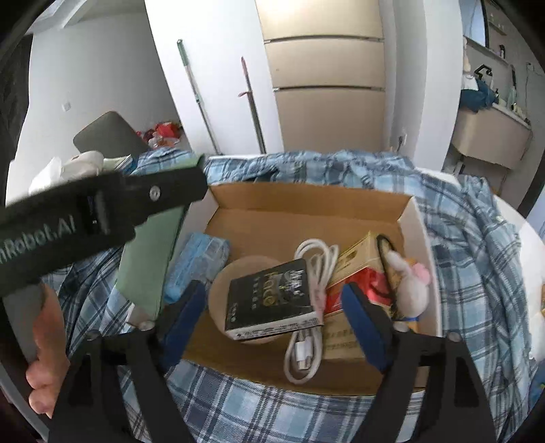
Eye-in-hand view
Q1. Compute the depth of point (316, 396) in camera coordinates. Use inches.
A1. ~4.7 in

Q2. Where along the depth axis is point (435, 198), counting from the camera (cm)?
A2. ~20.3 cm

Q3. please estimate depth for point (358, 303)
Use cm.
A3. ~8.9 cm

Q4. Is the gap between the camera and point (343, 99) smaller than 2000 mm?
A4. Yes

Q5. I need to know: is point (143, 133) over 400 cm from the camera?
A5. No

